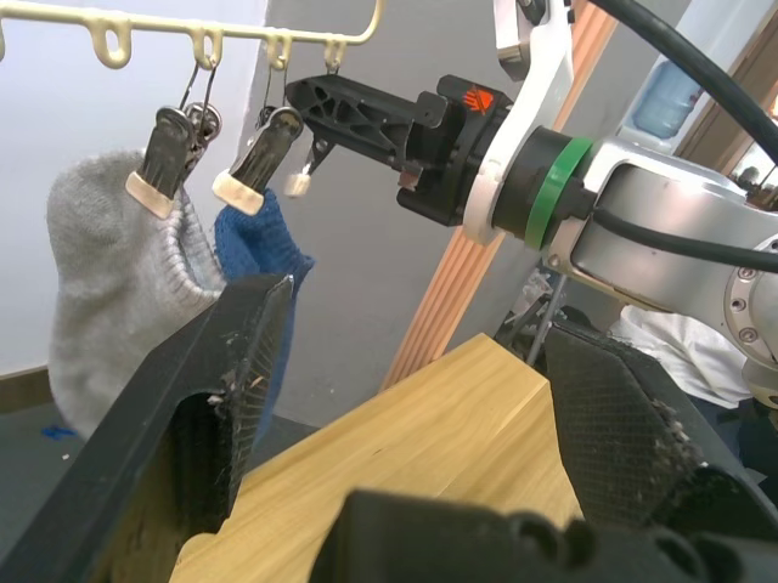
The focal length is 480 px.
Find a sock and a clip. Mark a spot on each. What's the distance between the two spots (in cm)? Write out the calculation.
Sock: at (154, 288), depth ≈ 19.9 cm
Clip: at (258, 173), depth ≈ 18.9 cm
Difference across the image ≈ 6.5 cm
Depth difference = 19.9 - 18.9 = 1.0 cm
Distance = √(difference across the image² + depth difference²) = √(6.5² + 1.0²) = 6.6 cm
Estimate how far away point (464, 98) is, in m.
0.177
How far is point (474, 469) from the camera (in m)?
0.411
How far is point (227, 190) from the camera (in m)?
0.193
